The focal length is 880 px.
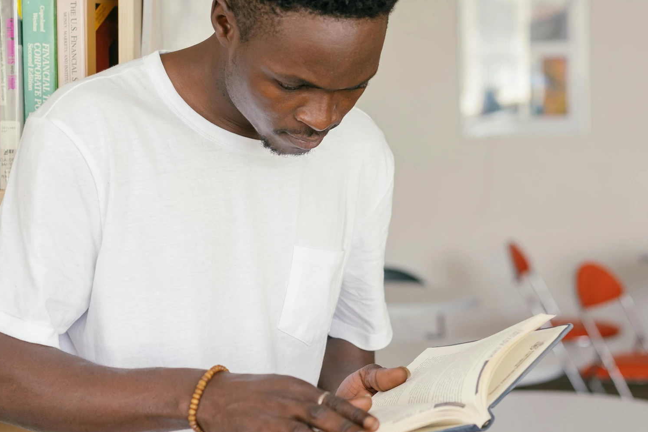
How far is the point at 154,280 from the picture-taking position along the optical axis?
1.16 meters

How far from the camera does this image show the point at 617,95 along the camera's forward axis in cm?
530

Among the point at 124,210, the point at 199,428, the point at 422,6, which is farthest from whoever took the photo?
the point at 422,6

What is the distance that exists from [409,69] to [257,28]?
167 inches

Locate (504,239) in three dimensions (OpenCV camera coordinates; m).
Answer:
(1.08, 0.14, 5.36)

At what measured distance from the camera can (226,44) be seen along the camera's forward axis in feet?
3.67

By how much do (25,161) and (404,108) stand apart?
4.28m

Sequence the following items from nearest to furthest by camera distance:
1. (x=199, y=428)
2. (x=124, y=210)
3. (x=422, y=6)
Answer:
1. (x=199, y=428)
2. (x=124, y=210)
3. (x=422, y=6)

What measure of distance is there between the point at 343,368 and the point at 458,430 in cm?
56

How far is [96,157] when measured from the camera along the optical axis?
110 cm

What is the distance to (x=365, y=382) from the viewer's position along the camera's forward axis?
1176 millimetres

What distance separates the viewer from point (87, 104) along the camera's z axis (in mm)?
1113

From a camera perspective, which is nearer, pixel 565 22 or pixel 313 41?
pixel 313 41

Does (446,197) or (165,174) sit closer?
(165,174)

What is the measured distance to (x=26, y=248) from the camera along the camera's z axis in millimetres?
1038

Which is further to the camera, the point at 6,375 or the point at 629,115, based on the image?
the point at 629,115

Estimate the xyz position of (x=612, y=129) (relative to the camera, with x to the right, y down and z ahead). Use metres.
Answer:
(1.72, -0.52, 5.33)

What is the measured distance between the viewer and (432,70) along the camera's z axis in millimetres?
5204

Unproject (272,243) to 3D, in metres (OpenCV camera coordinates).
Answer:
(-0.07, 0.04, 1.24)

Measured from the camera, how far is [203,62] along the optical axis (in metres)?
1.19

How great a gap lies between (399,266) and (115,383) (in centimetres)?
442

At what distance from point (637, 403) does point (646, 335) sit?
3257mm

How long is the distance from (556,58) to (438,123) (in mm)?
803
